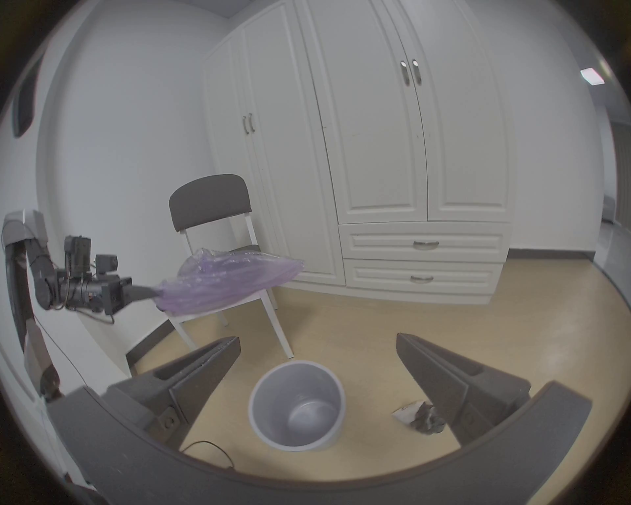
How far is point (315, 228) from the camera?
869 millimetres

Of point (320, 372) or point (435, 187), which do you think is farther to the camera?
point (435, 187)

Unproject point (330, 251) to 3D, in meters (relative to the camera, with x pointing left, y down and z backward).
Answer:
(-0.079, -0.009, -0.892)

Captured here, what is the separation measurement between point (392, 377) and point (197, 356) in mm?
686

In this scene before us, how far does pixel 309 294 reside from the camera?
1.087 metres

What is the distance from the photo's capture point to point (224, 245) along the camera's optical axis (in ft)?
4.333

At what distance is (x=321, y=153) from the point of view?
0.685 meters

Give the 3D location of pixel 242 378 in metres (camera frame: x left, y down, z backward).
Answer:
(0.313, 0.532, -0.591)

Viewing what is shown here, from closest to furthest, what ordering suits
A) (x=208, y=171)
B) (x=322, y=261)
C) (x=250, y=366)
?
(x=250, y=366)
(x=322, y=261)
(x=208, y=171)

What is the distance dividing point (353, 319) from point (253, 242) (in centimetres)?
62.4

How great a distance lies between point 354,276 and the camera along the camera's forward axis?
89.8 cm

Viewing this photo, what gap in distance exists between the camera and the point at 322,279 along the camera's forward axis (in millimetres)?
1005

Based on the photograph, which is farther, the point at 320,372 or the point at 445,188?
the point at 445,188

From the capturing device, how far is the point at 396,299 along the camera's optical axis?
85.9cm

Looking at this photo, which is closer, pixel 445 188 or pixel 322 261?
pixel 445 188

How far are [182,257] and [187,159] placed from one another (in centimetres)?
71.2

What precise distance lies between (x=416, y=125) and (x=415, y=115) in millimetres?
36

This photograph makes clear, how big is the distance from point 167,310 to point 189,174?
1050mm

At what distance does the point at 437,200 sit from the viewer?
0.572 m

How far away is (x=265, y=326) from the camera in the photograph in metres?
0.868

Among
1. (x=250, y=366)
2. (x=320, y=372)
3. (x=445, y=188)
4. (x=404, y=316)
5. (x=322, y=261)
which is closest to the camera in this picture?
(x=320, y=372)

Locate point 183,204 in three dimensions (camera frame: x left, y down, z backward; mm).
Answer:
(600, -222, -642)

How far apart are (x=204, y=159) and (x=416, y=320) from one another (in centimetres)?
174.6
